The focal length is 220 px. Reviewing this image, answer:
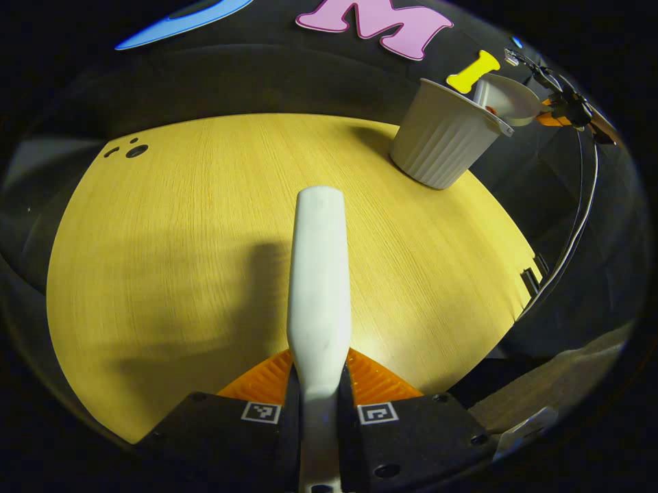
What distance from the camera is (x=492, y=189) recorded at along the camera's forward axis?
1.567 ft

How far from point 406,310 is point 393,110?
505 mm

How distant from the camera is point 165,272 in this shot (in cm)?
15.9

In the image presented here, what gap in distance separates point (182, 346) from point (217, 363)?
34 mm

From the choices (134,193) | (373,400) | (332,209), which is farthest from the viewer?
(134,193)

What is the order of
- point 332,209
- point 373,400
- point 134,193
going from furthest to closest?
point 134,193
point 332,209
point 373,400

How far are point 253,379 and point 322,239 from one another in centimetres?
9.5

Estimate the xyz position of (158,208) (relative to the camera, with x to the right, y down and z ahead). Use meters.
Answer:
(-0.191, -0.050, 0.189)

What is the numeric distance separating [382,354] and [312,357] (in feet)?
0.379

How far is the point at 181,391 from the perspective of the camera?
109 mm

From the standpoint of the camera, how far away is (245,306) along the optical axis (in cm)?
16.7

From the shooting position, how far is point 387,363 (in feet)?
0.570

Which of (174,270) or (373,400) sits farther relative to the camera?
(174,270)

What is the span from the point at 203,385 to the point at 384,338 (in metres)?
0.167

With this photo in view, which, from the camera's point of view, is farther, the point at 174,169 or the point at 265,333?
the point at 174,169

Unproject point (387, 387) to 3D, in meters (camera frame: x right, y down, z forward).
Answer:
(0.030, 0.079, 0.084)

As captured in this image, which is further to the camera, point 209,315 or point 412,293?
point 412,293

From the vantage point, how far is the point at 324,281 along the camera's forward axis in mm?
109

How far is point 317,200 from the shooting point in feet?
0.444

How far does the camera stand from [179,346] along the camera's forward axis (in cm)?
13.1

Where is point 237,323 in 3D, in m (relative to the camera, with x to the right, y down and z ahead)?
(-0.074, 0.071, 0.157)

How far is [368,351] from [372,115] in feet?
1.762

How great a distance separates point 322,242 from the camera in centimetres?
12.0
